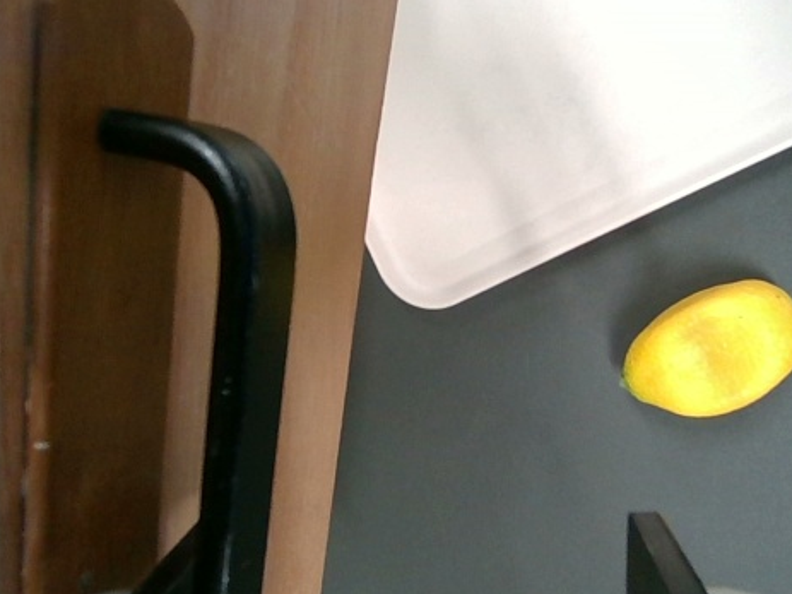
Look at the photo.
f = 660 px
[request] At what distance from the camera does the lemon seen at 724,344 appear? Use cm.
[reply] 29.4 centimeters
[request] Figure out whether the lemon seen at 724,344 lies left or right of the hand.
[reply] right
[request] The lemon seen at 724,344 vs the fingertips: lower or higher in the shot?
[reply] higher
